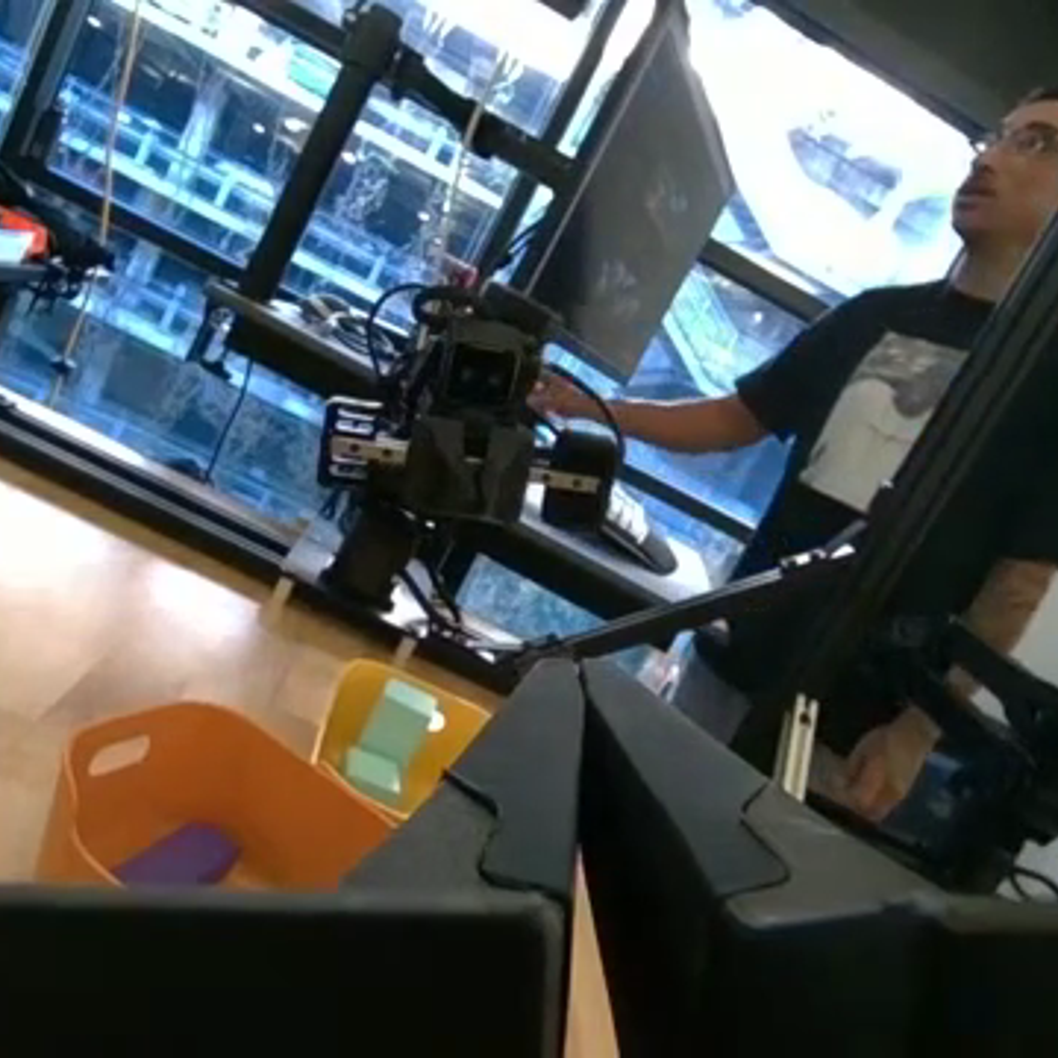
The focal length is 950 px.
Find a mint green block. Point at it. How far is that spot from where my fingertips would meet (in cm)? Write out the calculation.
Where the fingertips would meet: at (575, 704), depth ≈ 11.0 cm
Mint green block: at (398, 724), depth ≈ 50.9 cm
Forward = object depth − fingertip depth = 50.9 − 11.0 = 39.9 cm
Right of the fingertips ≈ -5.8 cm
Down from the fingertips ≈ 8.1 cm
Distance = √(forward² + right² + down²) = √(39.9² + (-5.8)² + 8.1²) = 41.1 cm
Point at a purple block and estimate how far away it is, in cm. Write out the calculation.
Pixel: (189, 856)
Edges: (129, 858), (238, 851)
Size in the image = √((238 − 129)² + (858 − 851)²) = 109 px
Real size ≈ 4.5 cm
Distance from the camera = focal length × real size / size in the image = 950 × 4.5 / 109 = 39.2 cm
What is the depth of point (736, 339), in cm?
356.7
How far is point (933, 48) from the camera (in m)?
3.196
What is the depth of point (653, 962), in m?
0.071
